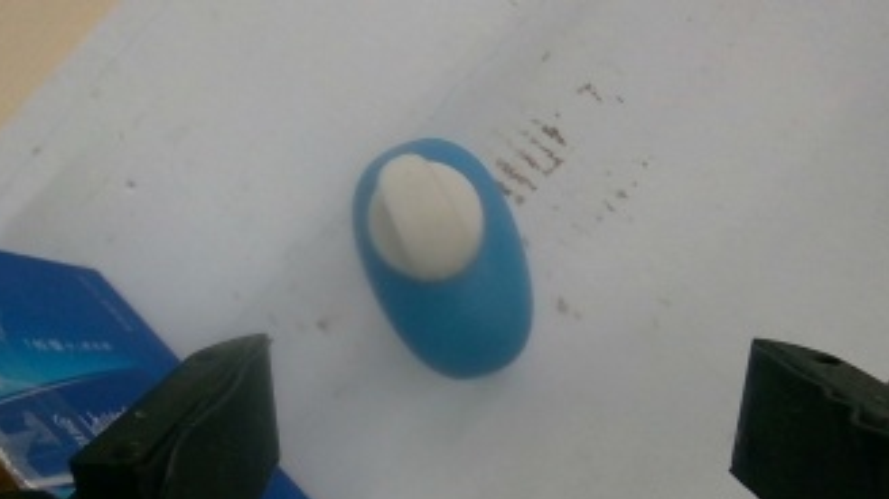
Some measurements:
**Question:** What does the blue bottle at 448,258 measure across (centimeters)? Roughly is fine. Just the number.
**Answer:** 5

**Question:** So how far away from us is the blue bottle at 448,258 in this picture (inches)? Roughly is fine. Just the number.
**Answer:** 7

